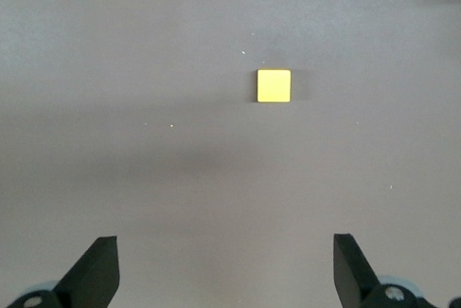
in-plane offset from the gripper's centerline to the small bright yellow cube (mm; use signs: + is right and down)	[+48, -55]
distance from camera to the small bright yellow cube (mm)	561
